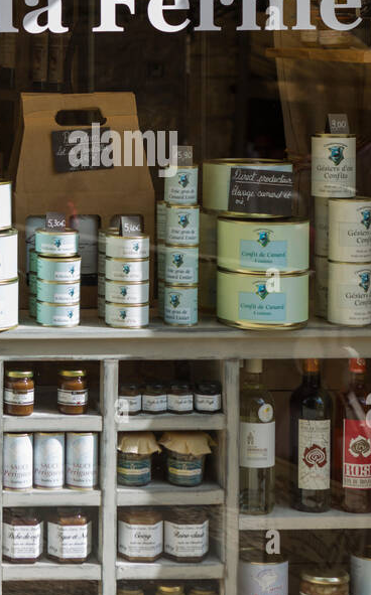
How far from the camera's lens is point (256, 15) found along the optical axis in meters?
3.48

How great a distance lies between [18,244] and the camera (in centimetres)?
343

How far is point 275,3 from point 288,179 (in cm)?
42

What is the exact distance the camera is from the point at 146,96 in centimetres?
345

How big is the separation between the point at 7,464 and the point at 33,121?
807 millimetres

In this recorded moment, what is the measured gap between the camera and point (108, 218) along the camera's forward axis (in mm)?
3469

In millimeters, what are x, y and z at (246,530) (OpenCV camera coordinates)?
(144, 552, 3544)

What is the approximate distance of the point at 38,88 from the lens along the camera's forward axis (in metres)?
3.42

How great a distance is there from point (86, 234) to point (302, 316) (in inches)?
21.5

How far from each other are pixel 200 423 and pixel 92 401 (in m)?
0.26

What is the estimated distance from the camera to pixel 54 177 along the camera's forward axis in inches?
136

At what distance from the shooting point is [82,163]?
11.4 feet

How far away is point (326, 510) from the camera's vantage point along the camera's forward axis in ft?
11.7

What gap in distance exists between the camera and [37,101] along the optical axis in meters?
3.42

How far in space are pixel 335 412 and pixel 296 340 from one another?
0.72 feet

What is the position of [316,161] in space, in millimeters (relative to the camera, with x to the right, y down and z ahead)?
(314, -328, 3528)

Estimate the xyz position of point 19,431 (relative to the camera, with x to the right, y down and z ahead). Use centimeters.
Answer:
(-39, 31, 342)

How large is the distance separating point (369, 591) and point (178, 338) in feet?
2.59
